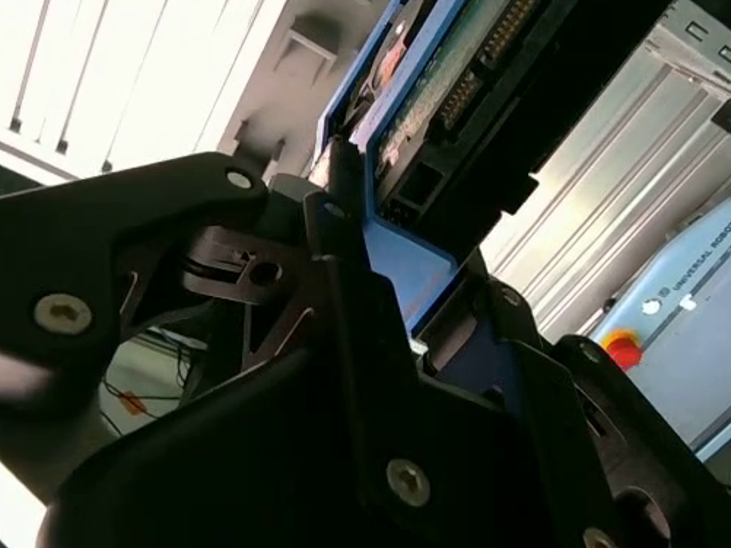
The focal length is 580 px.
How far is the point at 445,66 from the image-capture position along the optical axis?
132 millimetres

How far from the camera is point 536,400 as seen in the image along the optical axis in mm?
93

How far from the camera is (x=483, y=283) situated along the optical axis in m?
0.132

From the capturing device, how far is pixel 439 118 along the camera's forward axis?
126mm

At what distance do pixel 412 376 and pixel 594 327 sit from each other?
0.529 meters

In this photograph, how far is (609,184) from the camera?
1.652 ft

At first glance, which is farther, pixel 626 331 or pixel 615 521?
pixel 626 331

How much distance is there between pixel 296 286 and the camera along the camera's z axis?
110 mm

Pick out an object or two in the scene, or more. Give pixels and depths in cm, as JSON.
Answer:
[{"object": "disk", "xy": [499, 32], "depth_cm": 11.6}]

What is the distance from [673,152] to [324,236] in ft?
1.567

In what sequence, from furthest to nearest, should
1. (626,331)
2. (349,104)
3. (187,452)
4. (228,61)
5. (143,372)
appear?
(143,372), (626,331), (228,61), (349,104), (187,452)

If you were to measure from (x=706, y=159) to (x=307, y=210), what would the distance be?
493 mm

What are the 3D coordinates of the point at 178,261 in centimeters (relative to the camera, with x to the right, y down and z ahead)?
(-3.3, -0.2, 10.2)

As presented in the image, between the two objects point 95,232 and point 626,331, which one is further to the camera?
point 626,331

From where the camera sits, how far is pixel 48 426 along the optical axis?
0.068m

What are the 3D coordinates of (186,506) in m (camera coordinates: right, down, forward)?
(-0.018, 0.024, 0.059)

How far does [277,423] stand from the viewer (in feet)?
0.238

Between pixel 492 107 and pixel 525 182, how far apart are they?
0.019m
